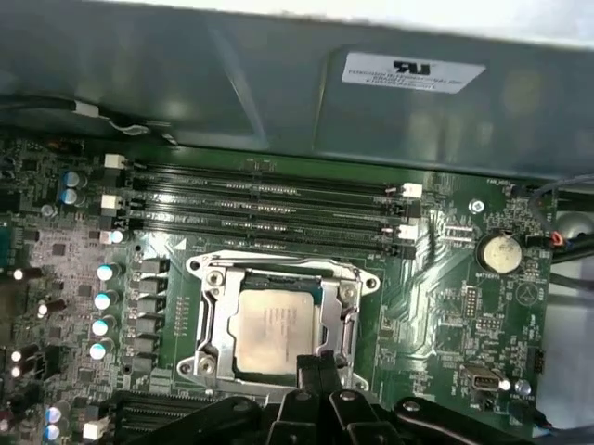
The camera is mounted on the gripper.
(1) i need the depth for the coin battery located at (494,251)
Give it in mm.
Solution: approx. 191mm
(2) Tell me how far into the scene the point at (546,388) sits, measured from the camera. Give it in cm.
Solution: approx. 21.0cm
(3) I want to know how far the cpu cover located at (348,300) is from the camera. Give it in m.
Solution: approx. 0.190m
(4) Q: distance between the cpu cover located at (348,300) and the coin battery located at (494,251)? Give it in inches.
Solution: approx. 3.2in
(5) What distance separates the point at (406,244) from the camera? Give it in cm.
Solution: approx. 18.0cm
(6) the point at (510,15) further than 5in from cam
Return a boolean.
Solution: false
